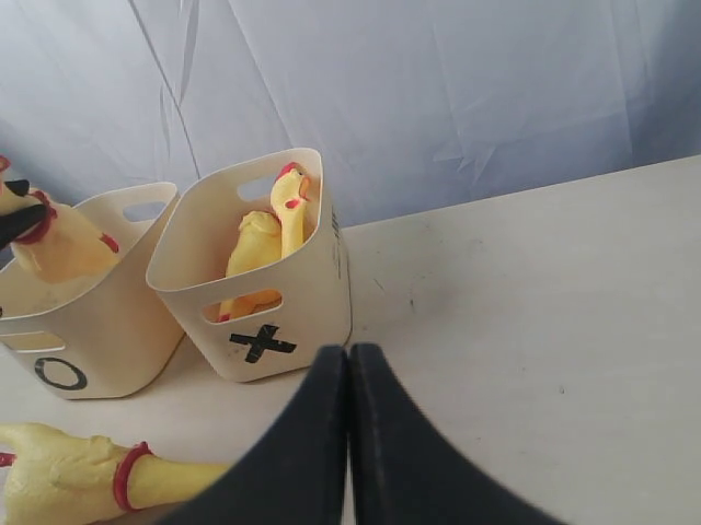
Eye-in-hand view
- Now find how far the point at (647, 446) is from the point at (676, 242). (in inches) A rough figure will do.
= 10
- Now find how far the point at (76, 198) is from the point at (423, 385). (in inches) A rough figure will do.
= 31
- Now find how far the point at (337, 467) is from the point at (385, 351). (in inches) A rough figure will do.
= 19
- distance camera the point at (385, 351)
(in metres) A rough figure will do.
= 0.55
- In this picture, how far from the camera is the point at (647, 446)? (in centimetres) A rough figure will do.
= 39
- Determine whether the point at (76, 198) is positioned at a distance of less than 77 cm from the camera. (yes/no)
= No
